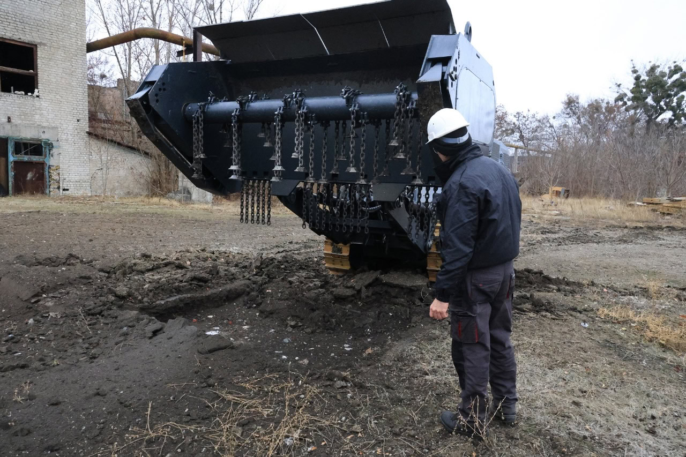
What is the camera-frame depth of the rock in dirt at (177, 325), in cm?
380.1
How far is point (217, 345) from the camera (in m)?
3.467
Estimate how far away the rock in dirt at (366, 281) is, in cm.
519.1
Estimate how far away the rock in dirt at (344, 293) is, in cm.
493.0
